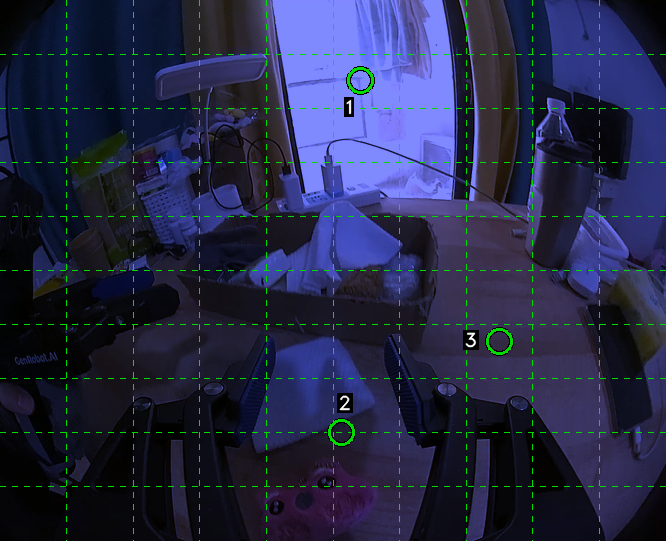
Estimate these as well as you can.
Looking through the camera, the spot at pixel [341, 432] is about 6.5 inches away.
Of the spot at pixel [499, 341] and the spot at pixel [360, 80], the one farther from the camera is the spot at pixel [360, 80].
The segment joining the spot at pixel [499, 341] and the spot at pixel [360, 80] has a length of 69.3 inches.
